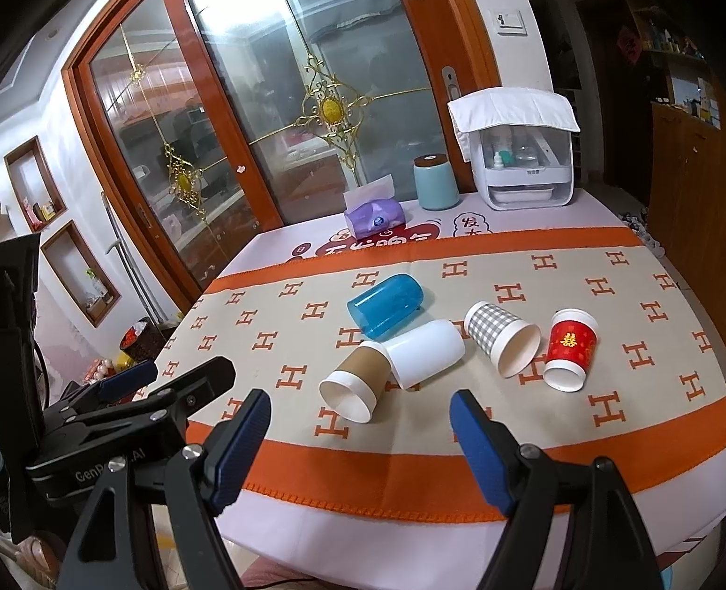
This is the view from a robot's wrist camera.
The spot at (x=320, y=241) sits 76.8 cm from the camera.
From the viewpoint of this photo, the cloth located at (x=406, y=467) is 26.5 cm away.
The front-to-back separation from the spot at (x=358, y=511) back to the spot at (x=487, y=178) is 33.9 cm.
